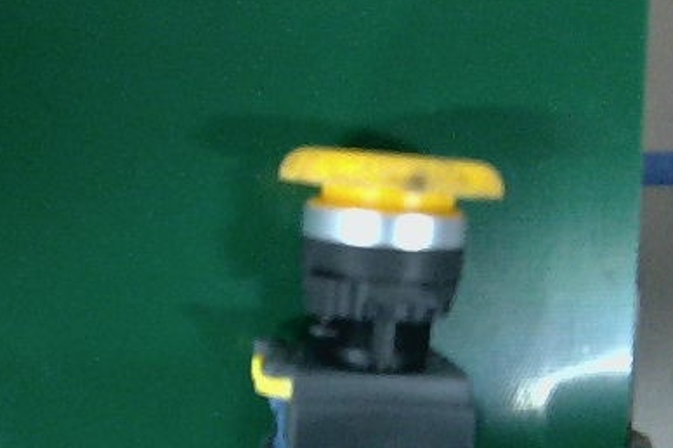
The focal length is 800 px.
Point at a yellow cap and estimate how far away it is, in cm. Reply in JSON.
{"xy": [389, 183], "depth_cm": 13.6}
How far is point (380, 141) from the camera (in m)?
0.16
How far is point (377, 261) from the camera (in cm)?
13.6
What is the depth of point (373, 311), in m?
0.14
